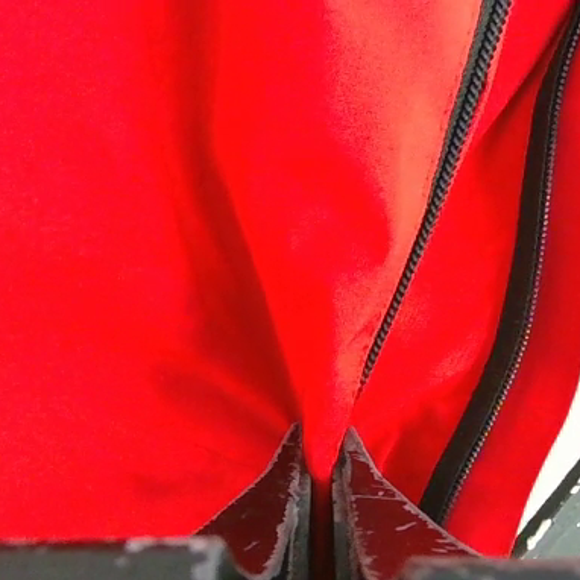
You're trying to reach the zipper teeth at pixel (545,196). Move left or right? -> right
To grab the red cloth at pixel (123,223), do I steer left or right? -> left
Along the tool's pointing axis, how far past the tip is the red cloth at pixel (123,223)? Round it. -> about 5cm
